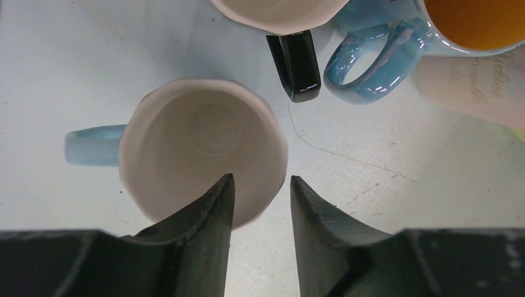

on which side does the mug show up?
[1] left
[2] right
[2]

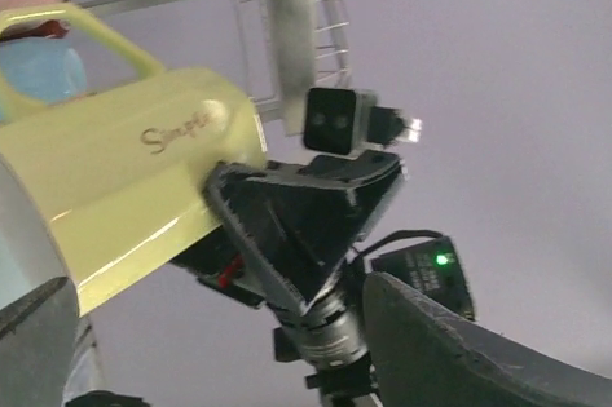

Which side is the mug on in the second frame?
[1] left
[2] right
[1]

